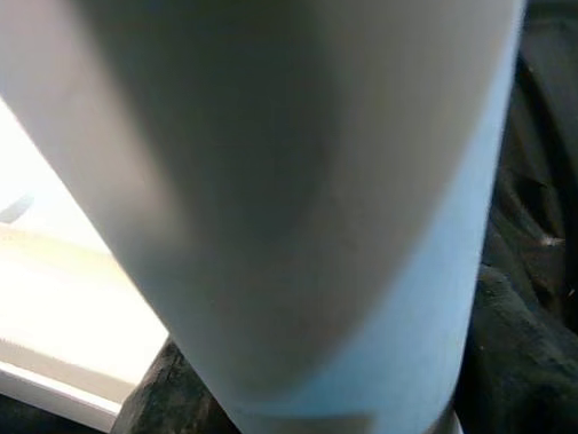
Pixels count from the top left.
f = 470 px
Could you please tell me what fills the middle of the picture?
It is a smooth, pale grey-white object that narrows towards the bottom, possibly a cup or tube.
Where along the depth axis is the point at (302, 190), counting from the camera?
The distance between the lens and the point at (302, 190) is 47 millimetres.
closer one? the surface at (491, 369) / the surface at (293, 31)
Looking at the surface at (491, 369) and the surface at (293, 31), the camera sits closer to the surface at (293, 31).
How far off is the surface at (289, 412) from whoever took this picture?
From where the picture was taken, the surface at (289, 412) is about 56 millimetres away.
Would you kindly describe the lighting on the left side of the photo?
Very bright and overexposed.
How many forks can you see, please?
None are visible.
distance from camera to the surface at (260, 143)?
The z-distance from the camera to the surface at (260, 143) is 45 millimetres.
